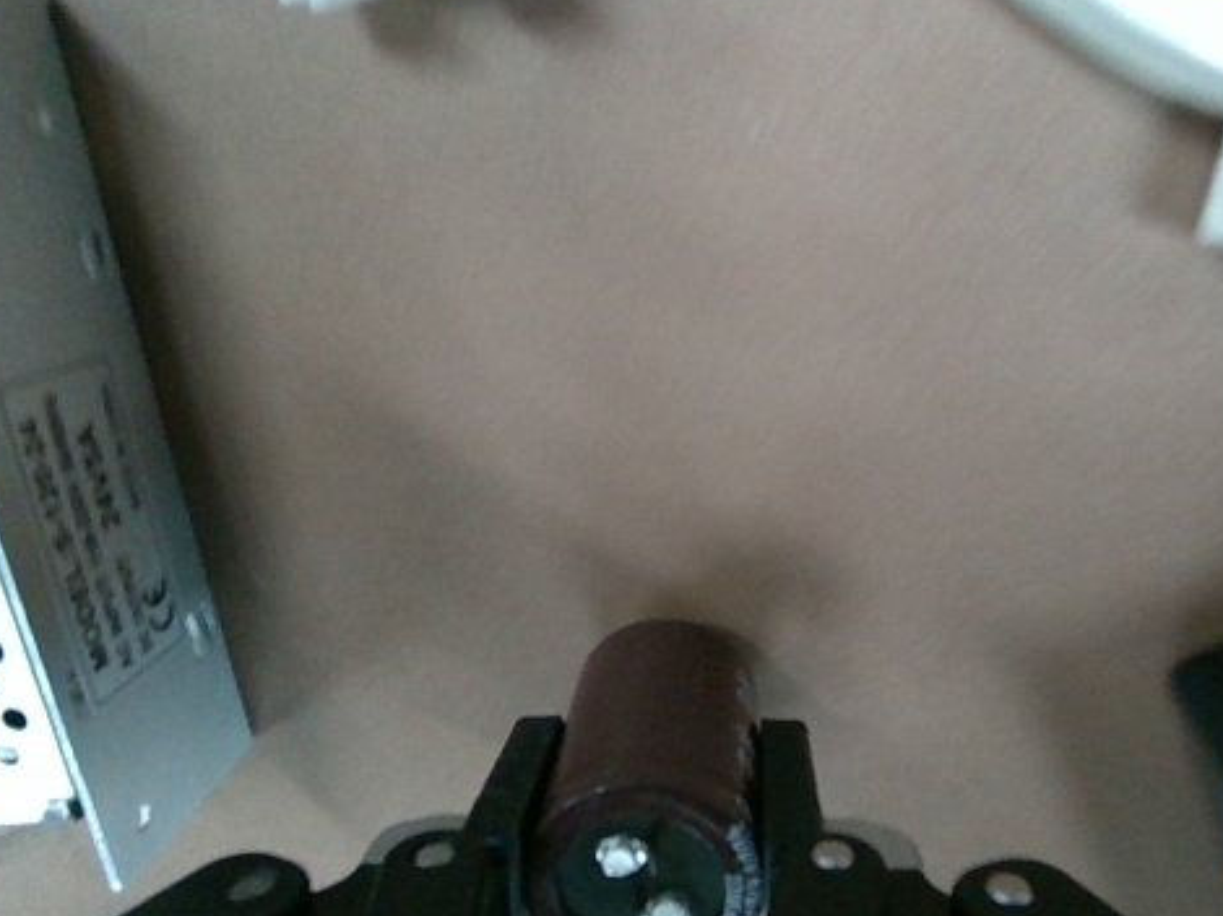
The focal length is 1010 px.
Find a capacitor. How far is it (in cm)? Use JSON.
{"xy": [649, 802], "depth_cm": 12.4}
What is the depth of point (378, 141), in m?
0.150
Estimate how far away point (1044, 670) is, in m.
0.167
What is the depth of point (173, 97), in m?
0.150
